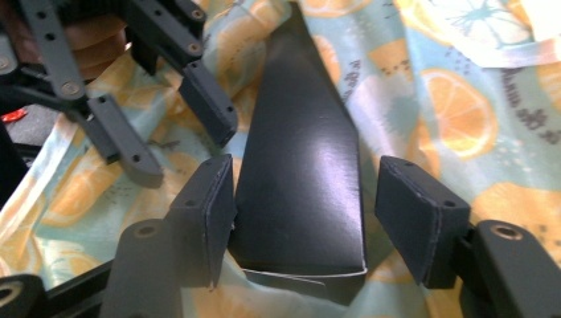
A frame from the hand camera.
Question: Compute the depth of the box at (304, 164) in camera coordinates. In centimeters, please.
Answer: It's about 12.0 cm away.

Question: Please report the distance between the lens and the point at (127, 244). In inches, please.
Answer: About 2.5 in.

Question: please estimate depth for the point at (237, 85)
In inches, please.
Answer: Looks like 6.8 in.

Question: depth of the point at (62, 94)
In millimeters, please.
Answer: I'd say 108 mm.

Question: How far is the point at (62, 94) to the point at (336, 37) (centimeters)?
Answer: About 12.4 cm.

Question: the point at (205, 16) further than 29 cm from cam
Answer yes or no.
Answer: No.

